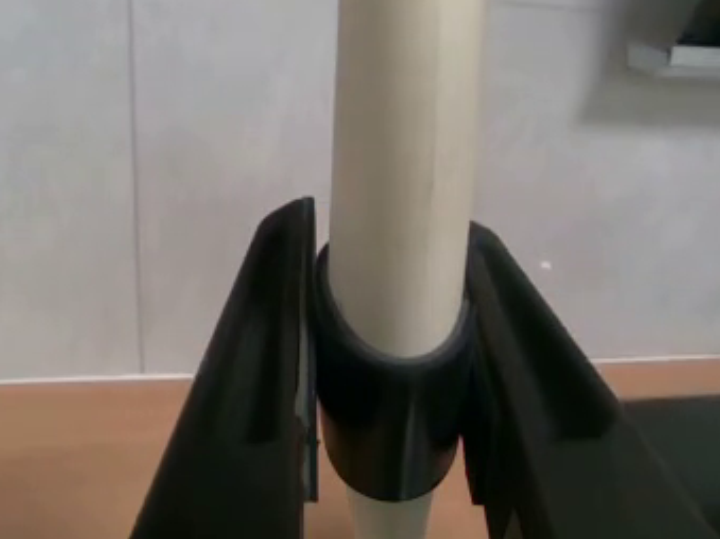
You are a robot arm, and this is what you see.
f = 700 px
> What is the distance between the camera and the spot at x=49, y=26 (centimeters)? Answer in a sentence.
The spot at x=49, y=26 sits 50.9 cm from the camera.
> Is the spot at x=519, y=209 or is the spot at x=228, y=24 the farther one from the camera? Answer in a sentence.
Of the spot at x=519, y=209 and the spot at x=228, y=24, the more remote from the camera is the spot at x=519, y=209.
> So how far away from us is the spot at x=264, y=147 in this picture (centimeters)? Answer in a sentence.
The spot at x=264, y=147 appears at a camera distance of 59.5 cm.
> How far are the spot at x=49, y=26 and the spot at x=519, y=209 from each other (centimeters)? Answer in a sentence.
The actual distance between the spot at x=49, y=26 and the spot at x=519, y=209 is close to 45.0 cm.
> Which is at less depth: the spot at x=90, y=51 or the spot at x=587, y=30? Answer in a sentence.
Comparing how far the spot at x=90, y=51 and the spot at x=587, y=30 are from the camera, the nearer is the spot at x=90, y=51.
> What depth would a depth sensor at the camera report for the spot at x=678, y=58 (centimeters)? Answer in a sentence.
The spot at x=678, y=58 appears at a camera distance of 54.2 cm.
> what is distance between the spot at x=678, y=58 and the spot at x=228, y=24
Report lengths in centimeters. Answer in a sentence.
The direct distance between the spot at x=678, y=58 and the spot at x=228, y=24 works out to 35.4 cm.
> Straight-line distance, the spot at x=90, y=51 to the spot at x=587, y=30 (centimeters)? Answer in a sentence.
The distance from the spot at x=90, y=51 to the spot at x=587, y=30 is 42.0 cm.
